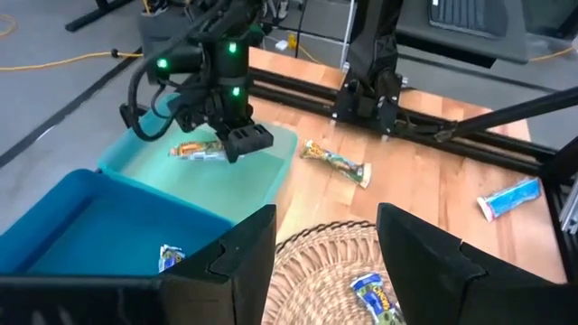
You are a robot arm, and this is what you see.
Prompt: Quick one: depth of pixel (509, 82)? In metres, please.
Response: 2.299 metres

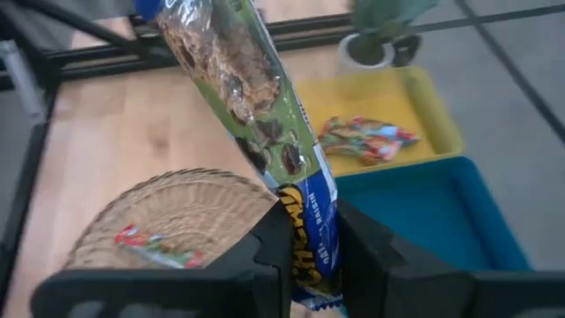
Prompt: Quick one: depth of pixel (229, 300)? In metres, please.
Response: 0.033 metres

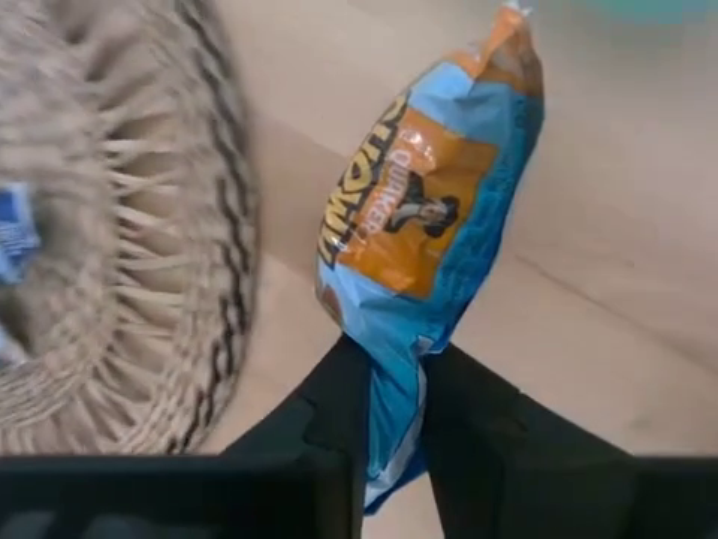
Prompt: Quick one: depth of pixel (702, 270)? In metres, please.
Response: 0.142 metres

